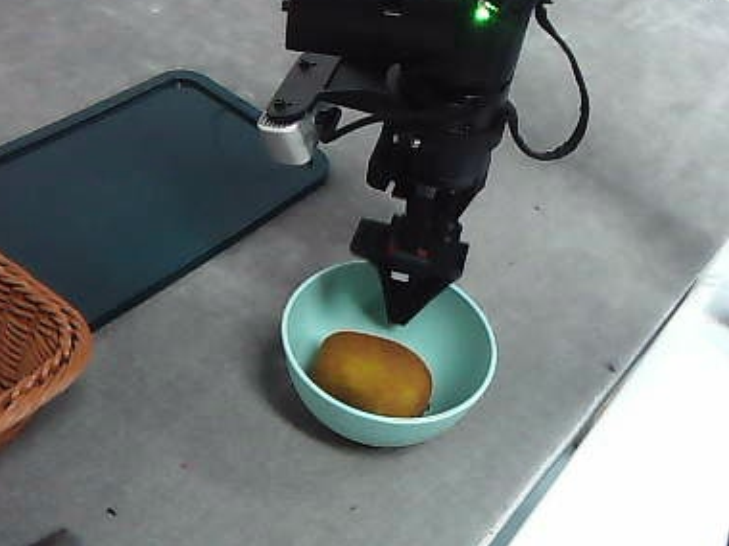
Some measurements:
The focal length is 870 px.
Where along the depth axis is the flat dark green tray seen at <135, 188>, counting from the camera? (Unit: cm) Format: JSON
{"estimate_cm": 60.8}
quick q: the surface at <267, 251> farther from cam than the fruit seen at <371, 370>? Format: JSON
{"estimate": true}
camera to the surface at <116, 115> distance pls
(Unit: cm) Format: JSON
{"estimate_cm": 66.2}
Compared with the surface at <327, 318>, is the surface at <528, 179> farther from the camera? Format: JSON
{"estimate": true}
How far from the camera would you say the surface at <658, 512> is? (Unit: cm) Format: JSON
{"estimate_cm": 48.1}
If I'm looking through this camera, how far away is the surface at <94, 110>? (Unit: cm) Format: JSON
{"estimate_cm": 65.8}
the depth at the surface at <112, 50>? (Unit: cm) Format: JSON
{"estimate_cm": 72.9}
